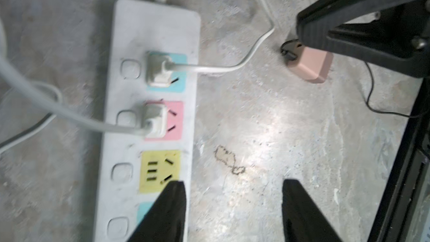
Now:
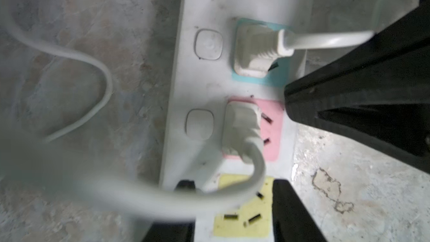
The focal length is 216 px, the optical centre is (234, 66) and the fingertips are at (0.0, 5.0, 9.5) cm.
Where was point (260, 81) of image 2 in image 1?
[167, 90]
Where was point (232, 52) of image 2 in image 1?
[147, 73]
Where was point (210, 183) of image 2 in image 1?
[135, 158]
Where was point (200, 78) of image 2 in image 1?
[125, 91]
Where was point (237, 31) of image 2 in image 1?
[149, 59]
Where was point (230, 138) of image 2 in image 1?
[146, 127]
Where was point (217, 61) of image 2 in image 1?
[137, 79]
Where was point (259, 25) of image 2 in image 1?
[164, 55]
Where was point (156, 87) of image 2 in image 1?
[96, 100]
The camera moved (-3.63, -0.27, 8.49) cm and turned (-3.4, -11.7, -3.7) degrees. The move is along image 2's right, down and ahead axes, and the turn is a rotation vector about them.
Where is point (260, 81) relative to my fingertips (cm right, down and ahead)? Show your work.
Same point in image 1: (167, 90)
Lens distortion: small
Without the rotation = (167, 90) rotated by (3.4, 11.7, 3.7) degrees = (212, 74)
Parallax in x = 212 − 260 = -48 px
Pixels from centre = 212 − 234 = -22 px
Depth = (focal length × move right − pixels from centre × move ahead) / parallax = (216 × (-3.63) − (-22) × 8.49) / (-48) = (-784.08 − (-186.78)) / (-48) = -597.3 / (-48) = 12.4 cm
Right of the camera = (x − centre x) × depth / focal length = (260 − 234) × 12.4 / 216 = 1.5 cm
Down from the camera = (y − centre y) × depth / focal length = (81 − 66) × 12.4 / 216 = 0.9 cm
Offset = (right, down, depth) − fingertips = (1.5, 0.9, 12.4) − (0.0, 5.0, 9.5) = (1.5, -4.1, 2.9) cm
Between the fingers? no
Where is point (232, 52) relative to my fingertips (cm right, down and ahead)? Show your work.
Same point in image 1: (147, 73)
Lens distortion: small
Without the rotation = (147, 73) rotated by (3.4, 11.7, 3.7) degrees = (195, 56)
Parallax in x = 195 − 232 = -37 px
Pixels from centre = 195 − 234 = -39 px
Depth = (focal length × move right − pixels from centre × move ahead) / parallax = (216 × (-3.63) − (-39) × 8.49) / (-37) = (-784.08 − (-331.11)) / (-37) = -452.97 / (-37) = 12.2 cm
Right of the camera = (x − centre x) × depth / focal length = (232 − 234) × 12.2 / 216 = -0.1 cm
Down from the camera = (y − centre y) × depth / focal length = (52 − 66) × 12.2 / 216 = -0.8 cm
Offset = (right, down, depth) − fingertips = (-0.1, -0.8, 12.2) − (0.0, 5.0, 9.5) = (-0.1, -5.8, 2.7) cm
Between the fingers? no
